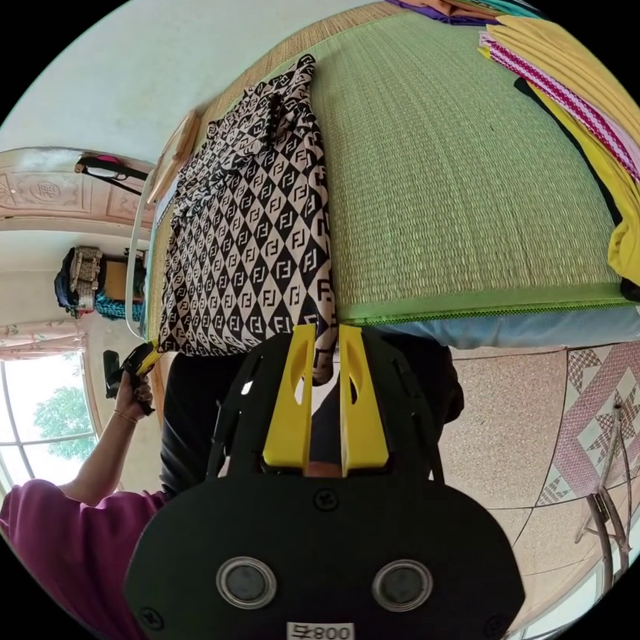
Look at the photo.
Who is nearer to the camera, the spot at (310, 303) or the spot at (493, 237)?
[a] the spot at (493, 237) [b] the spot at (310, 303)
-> a
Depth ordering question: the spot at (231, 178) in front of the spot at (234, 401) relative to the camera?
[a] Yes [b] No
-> b
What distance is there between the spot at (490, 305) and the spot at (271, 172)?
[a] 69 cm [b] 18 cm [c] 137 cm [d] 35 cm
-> d
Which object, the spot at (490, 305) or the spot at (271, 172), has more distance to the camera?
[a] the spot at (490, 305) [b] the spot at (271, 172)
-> b
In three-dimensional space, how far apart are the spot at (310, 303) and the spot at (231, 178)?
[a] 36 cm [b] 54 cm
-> a
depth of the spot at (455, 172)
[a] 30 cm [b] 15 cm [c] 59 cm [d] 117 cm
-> b
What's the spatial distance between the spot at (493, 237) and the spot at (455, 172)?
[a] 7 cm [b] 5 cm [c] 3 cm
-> a
